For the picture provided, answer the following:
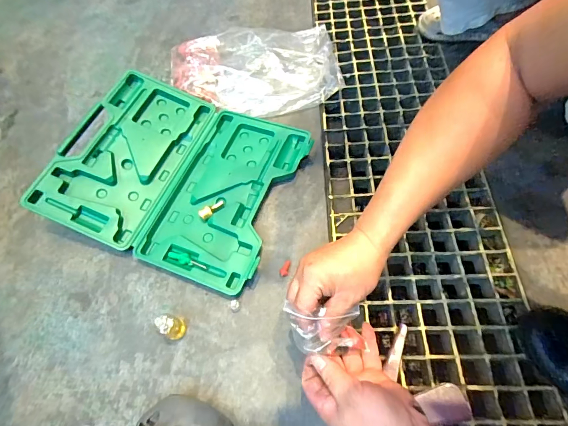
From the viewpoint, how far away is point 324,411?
1.060ft

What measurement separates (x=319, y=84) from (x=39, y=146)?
608 millimetres

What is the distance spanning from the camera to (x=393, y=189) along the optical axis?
34.8 cm

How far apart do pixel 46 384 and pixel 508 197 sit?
2.573 feet

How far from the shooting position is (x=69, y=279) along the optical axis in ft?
1.856

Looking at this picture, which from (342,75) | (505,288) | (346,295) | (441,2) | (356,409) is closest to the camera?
(356,409)

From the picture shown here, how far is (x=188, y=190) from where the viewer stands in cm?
61.8

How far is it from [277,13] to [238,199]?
55.0cm

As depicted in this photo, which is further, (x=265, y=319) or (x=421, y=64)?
(x=421, y=64)

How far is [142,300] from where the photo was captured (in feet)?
1.757

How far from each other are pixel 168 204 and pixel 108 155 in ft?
0.470

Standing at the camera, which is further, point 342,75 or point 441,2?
point 342,75

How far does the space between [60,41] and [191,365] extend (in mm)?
849

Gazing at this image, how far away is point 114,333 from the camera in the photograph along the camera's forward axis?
515mm

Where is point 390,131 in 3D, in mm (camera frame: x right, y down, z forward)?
(208, -160, 658)

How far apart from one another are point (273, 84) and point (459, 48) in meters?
0.418

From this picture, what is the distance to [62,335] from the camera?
52.2cm

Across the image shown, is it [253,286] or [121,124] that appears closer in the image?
[253,286]

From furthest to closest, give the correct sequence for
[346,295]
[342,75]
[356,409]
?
[342,75]
[346,295]
[356,409]

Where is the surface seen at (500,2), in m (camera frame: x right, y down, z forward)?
(0.400, -0.388, 0.617)

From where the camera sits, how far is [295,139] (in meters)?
0.641

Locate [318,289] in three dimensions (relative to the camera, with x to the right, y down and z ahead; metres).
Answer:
(0.035, 0.078, 0.342)

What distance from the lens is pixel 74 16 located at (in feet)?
2.864
